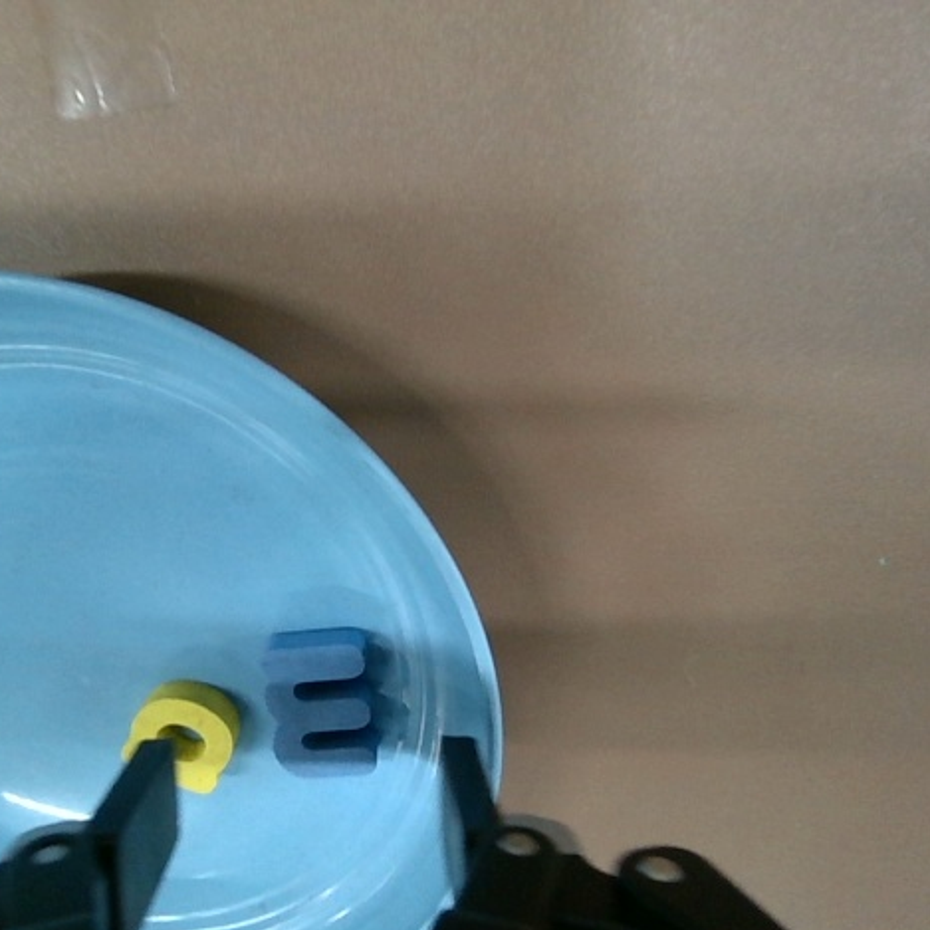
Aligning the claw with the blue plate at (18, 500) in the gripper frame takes 64 mm left and 58 mm up.
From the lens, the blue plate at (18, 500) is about 169 mm away.
